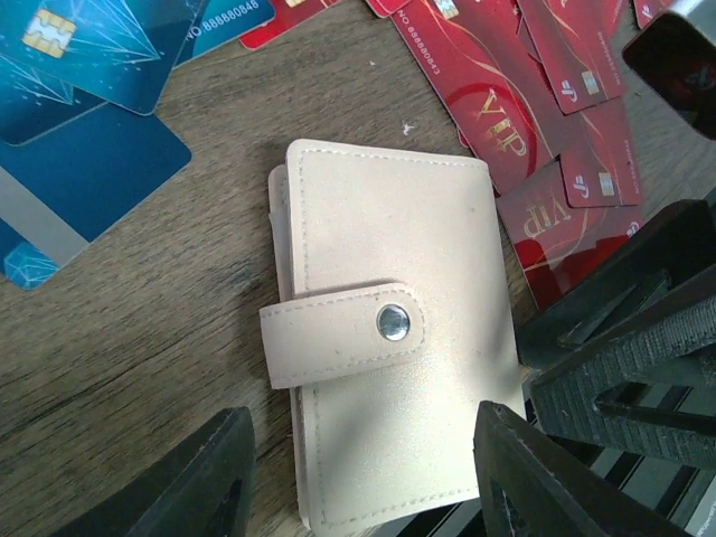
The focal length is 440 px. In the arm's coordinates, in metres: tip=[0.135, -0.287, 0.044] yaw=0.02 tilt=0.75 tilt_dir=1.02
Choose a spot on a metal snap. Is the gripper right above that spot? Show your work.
Metal snap: pixel (394, 321)
Where the gripper would land: (331, 419)
Error right in the picture ~ 0.016 m
Error up in the picture ~ 0.026 m
Picture right, in the arm's axes = (cos(yaw), sin(yaw)) = (cos(0.02), sin(0.02)) = (1.000, 0.020)
Picture up, in the arm's axes = (-sin(yaw), cos(yaw)) = (-0.020, 1.000)
Move = error right * picture right + error up * picture up = 0.016 * (1.000, 0.020) + 0.026 * (-0.020, 1.000) = (0.015, 0.026) m
New position = tip + move = (0.135, -0.287) + (0.015, 0.026) = (0.150, -0.261) m
Distance to move = sqrt(0.015**2 + 0.026**2) = 0.030 m
Lined up (within 0.02 m)? 0.030 >= 0.02, so no
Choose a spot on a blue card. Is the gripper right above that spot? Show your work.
Blue card: pixel (71, 184)
Where the gripper would land: (331, 419)
Error right in the picture ~ -0.064 m
Error up in the picture ~ 0.059 m
Picture right, in the arm's axes = (cos(yaw), sin(yaw)) = (cos(0.02), sin(0.02)) = (1.000, 0.020)
Picture up, in the arm's axes = (-sin(yaw), cos(yaw)) = (-0.020, 1.000)
Move = error right * picture right + error up * picture up = -0.064 * (1.000, 0.020) + 0.059 * (-0.020, 1.000) = (-0.065, 0.058) m
New position = tip + move = (0.135, -0.287) + (-0.065, 0.058) = (0.070, -0.229) m
Distance to move = sqrt((-0.065)**2 + 0.058**2) = 0.087 m
Lined up (within 0.02 m)? 0.087 >= 0.02, so no
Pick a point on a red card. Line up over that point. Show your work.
Red card: pixel (567, 33)
Where the gripper would land: (331, 419)
Error right in the picture ~ 0.122 m
Error up in the picture ~ 0.162 m
Picture right, in the arm's axes = (cos(yaw), sin(yaw)) = (cos(0.02), sin(0.02)) = (1.000, 0.020)
Picture up, in the arm's axes = (-sin(yaw), cos(yaw)) = (-0.020, 1.000)
Move = error right * picture right + error up * picture up = 0.122 * (1.000, 0.020) + 0.162 * (-0.020, 1.000) = (0.119, 0.164) m
New position = tip + move = (0.135, -0.287) + (0.119, 0.164) = (0.254, -0.123) m
Distance to move = sqrt(0.119**2 + 0.164**2) = 0.203 m
Lined up already (within 0.02 m)? 0.203 >= 0.02, so no
